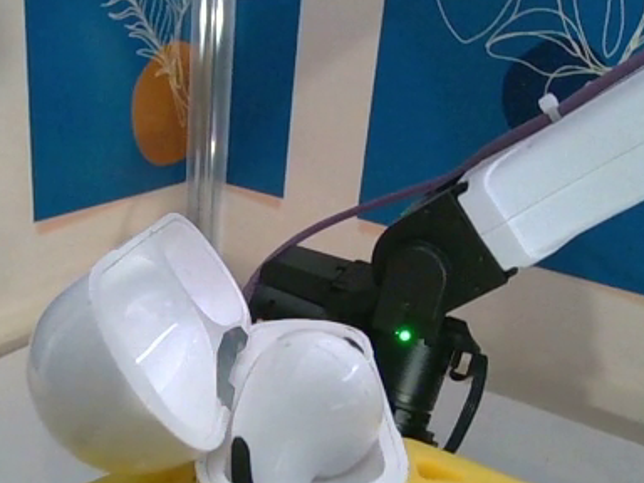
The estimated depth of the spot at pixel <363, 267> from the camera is 16 inches.
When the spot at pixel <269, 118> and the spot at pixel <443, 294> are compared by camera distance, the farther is the spot at pixel <269, 118>.
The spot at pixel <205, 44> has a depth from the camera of 34 inches.
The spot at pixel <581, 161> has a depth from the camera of 13 inches.
